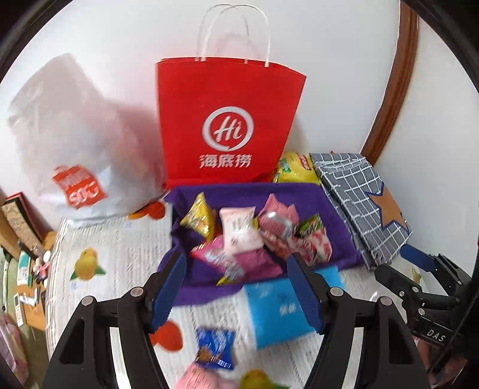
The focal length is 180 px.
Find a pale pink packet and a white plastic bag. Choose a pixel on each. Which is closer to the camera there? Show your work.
Pale pink packet: pixel (242, 237), depth ≈ 24.7 cm
White plastic bag: pixel (85, 164), depth ≈ 19.6 cm
Compare the depths: 19.6 < 24.7
Answer: white plastic bag
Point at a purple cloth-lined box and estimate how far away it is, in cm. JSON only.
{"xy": [198, 288], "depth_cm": 23.0}
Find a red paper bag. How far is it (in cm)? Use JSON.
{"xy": [227, 112], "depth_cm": 26.2}
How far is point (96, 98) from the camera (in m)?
0.17
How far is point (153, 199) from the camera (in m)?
0.36
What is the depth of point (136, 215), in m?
0.33
